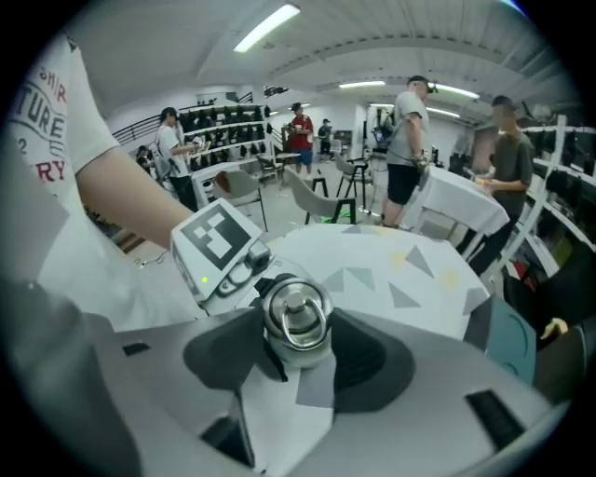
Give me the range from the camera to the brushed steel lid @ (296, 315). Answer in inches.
4
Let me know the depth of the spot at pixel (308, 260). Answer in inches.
12
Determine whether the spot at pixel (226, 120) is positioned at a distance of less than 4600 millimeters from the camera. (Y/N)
Y
